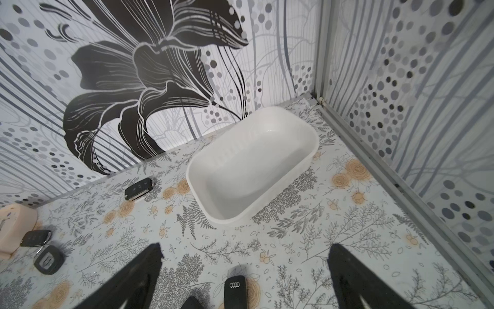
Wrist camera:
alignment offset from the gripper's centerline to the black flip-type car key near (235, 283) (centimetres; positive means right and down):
(-1.4, 18.7)
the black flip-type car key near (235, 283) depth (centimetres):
25.7
